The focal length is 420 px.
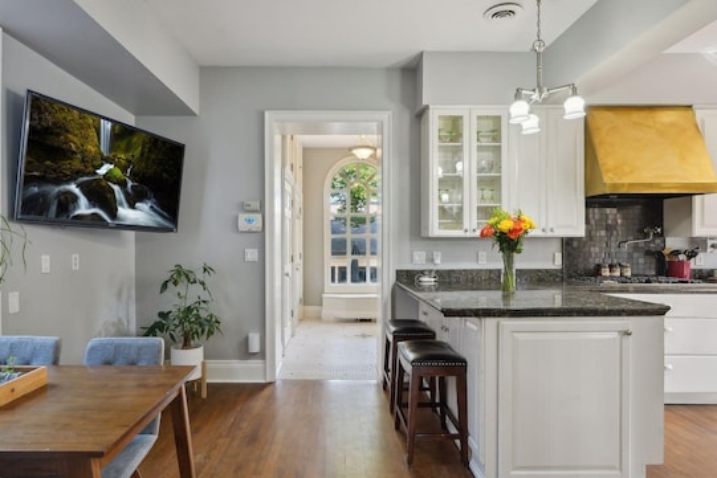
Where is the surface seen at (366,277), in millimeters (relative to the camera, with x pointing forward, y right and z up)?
(7198, 121, -650)

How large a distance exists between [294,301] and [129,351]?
13.4 ft

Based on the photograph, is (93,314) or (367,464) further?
(93,314)

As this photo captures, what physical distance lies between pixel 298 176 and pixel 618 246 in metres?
4.29

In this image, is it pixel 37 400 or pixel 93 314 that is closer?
pixel 37 400

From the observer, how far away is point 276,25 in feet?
9.72

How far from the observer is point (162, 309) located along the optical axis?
11.8 ft

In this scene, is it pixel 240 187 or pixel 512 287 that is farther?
pixel 240 187

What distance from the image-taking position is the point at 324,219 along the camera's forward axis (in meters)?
7.18

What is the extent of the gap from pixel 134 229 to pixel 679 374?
4.11 meters

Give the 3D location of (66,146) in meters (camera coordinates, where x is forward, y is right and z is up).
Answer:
(2.32, -1.66, 0.53)

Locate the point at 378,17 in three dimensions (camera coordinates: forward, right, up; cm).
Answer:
(288, 13, 150)

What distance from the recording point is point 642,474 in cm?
220

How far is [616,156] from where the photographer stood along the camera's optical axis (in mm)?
3389

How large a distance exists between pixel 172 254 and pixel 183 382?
227 cm

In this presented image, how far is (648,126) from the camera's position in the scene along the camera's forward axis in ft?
11.4

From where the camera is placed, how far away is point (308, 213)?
23.6 ft

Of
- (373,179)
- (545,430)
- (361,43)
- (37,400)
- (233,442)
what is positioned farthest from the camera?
(373,179)

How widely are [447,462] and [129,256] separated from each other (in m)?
2.87

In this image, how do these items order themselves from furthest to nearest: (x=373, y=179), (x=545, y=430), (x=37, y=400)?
(x=373, y=179) → (x=545, y=430) → (x=37, y=400)

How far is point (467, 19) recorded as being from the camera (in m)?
2.96

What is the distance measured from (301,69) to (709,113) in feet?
10.9

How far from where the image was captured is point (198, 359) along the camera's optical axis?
3251 mm
